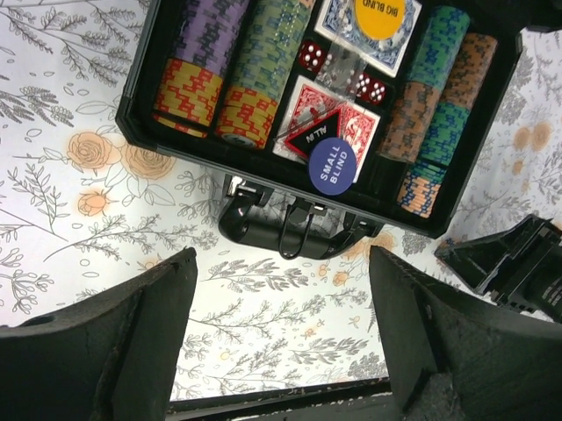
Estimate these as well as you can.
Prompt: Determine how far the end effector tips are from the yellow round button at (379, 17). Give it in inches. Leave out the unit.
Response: 8.9

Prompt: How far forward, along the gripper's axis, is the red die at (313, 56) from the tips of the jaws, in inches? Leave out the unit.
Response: 7.5

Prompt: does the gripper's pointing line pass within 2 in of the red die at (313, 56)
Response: Yep.

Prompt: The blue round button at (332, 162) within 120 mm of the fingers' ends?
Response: Nope.

